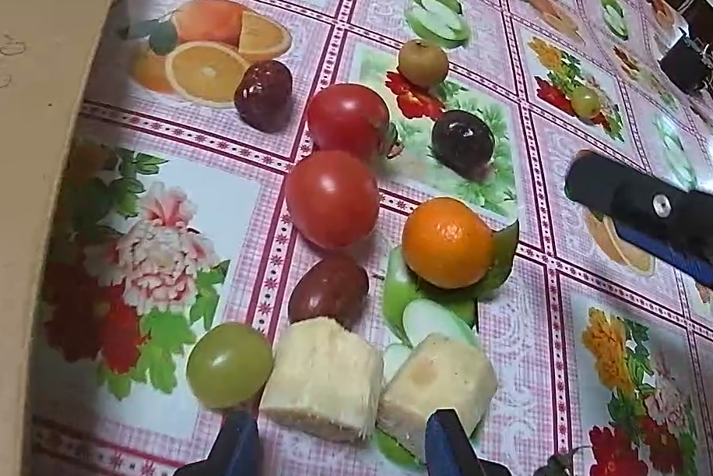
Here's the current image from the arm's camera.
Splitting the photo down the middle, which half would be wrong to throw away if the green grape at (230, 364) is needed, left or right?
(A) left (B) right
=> (A) left
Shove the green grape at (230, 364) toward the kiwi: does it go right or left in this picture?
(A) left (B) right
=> (B) right
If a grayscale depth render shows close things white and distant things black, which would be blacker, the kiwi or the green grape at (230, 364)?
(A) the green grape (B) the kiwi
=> (B) the kiwi
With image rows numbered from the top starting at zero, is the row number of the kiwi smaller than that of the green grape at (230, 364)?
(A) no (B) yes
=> (B) yes
